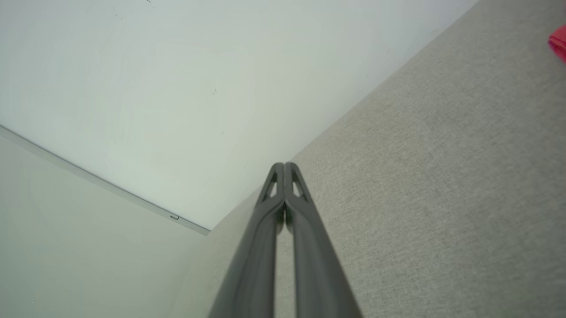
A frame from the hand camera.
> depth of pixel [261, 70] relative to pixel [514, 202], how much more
About 435 millimetres
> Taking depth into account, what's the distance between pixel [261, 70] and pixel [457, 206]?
About 530 millimetres
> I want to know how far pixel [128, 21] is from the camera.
About 552 millimetres
